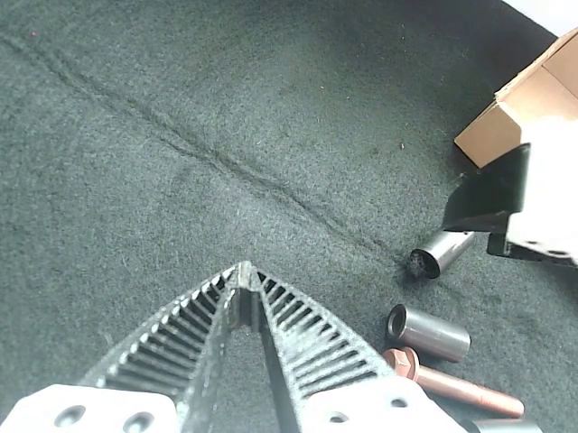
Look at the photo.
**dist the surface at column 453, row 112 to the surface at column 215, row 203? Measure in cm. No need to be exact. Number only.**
23

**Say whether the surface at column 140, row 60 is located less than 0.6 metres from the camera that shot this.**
yes

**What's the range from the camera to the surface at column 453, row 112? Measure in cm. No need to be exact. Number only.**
37

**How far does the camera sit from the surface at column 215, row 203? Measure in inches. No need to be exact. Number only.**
11

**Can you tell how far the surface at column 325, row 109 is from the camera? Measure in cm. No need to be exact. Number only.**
33

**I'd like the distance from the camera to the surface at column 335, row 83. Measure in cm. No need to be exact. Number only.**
34

